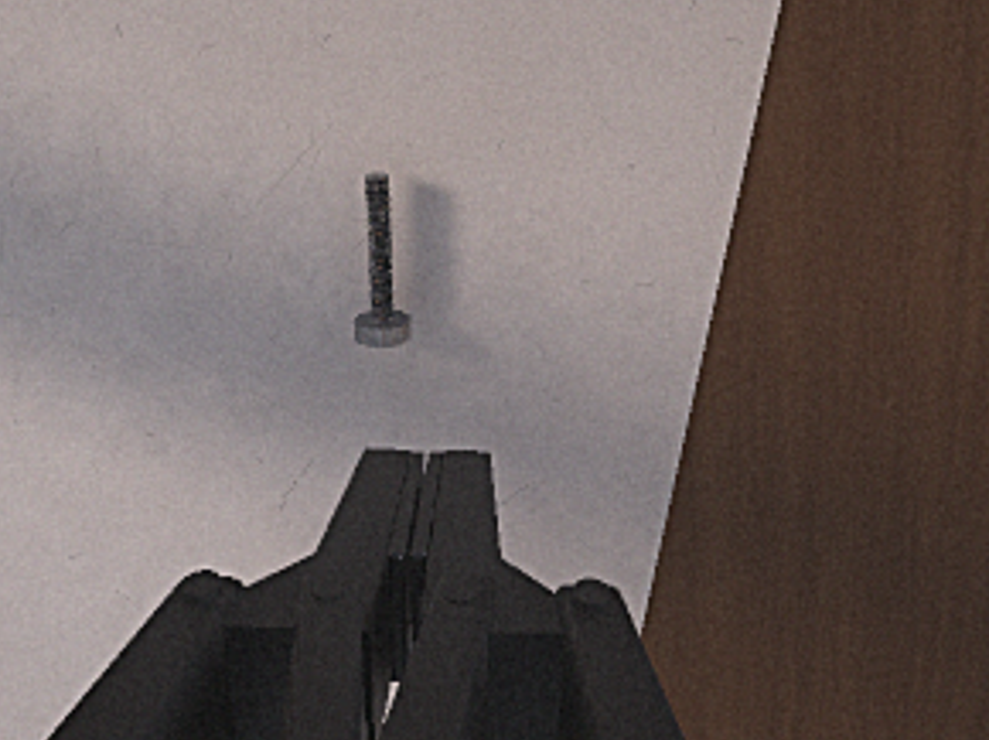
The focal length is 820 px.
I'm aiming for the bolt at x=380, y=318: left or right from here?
left

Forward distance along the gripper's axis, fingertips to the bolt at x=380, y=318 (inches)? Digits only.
5.5

